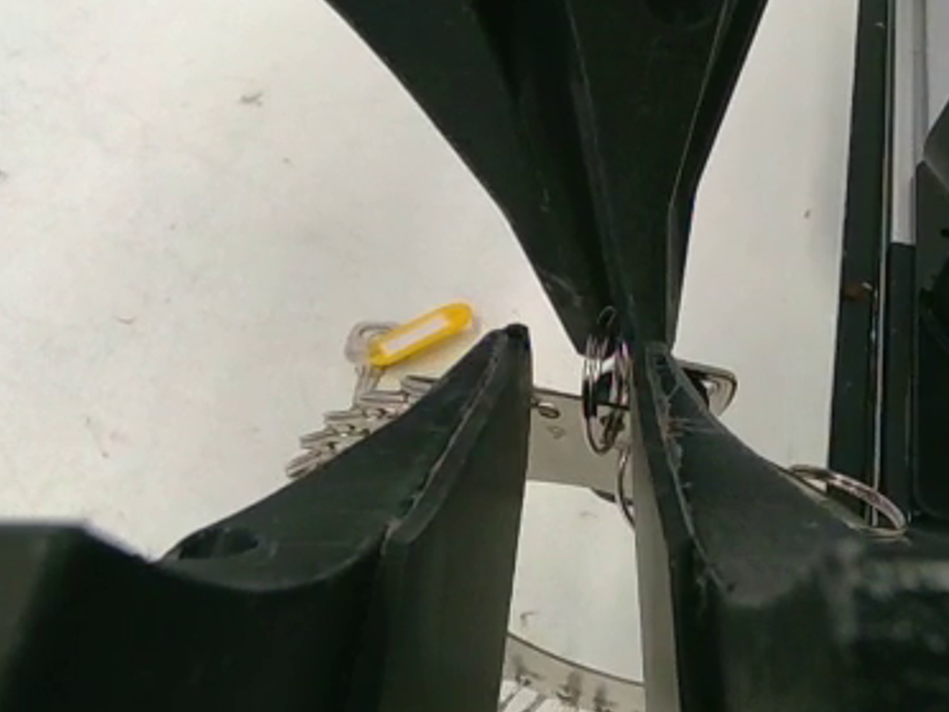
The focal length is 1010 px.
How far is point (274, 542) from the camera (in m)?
0.073
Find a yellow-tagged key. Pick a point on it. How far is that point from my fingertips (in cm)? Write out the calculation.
Where the fingertips would meet: pixel (575, 359), depth ~ 14.9 cm
Yellow-tagged key: pixel (437, 327), depth ~ 43.3 cm
Forward = object depth - fingertip depth = 43.3 - 14.9 = 28.4 cm
Right of the fingertips ~ -6.9 cm
Down from the fingertips ~ 1.9 cm
Total distance = sqrt(forward**2 + right**2 + down**2) = sqrt(28.4**2 + (-6.9)**2 + 1.9**2) = 29.3 cm
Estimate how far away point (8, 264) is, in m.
0.460
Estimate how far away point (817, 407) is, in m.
0.434
